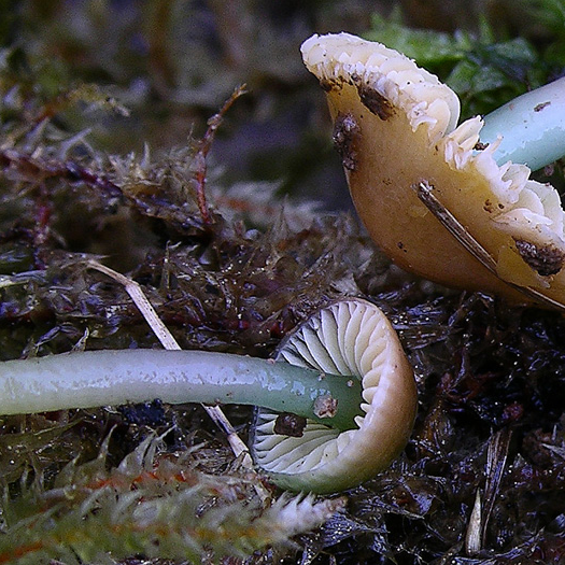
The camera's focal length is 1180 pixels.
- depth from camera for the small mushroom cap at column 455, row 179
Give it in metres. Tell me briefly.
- Depth: 0.065 m.
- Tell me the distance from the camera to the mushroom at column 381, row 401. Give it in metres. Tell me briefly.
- It's about 0.065 m away.
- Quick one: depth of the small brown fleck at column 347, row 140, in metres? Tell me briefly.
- Its depth is about 0.069 m.
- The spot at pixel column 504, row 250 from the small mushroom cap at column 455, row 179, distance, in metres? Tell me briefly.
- I get 0.005 m.
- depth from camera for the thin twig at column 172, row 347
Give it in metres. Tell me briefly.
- The depth is 0.073 m.
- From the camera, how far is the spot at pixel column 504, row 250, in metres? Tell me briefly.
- I'd estimate 0.066 m.
